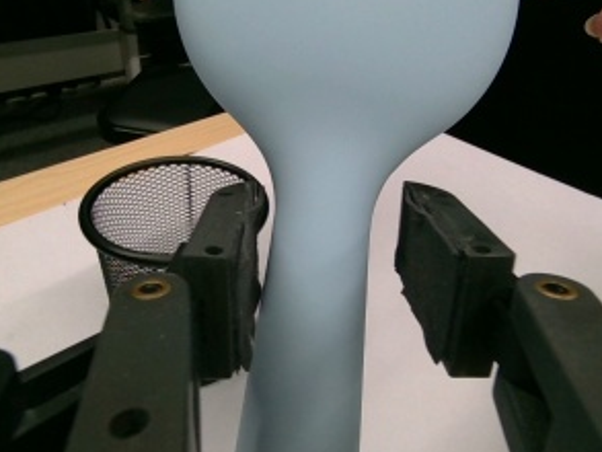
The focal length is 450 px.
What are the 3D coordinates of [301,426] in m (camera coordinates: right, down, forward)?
(0.000, 0.046, 0.104)

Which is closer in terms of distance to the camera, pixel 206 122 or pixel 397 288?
pixel 397 288

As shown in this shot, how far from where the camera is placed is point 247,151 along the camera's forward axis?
0.461m

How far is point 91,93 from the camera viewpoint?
6.651 feet

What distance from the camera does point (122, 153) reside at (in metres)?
0.478

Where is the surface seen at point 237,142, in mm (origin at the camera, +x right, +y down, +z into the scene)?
(-67, -88, 471)

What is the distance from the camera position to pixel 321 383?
103 mm

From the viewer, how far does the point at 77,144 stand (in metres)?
1.665

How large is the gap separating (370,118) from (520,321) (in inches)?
2.01

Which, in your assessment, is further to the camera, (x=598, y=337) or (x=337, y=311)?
(x=337, y=311)

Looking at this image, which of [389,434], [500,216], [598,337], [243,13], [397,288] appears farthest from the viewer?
[500,216]

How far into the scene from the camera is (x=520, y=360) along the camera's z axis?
0.073 meters

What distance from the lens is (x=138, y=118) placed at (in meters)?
0.985

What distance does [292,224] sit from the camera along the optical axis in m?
0.103

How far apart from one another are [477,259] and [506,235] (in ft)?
1.124

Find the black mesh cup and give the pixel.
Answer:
(144, 204)

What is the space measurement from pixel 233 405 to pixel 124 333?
0.201 metres

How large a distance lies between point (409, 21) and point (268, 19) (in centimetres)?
2.9
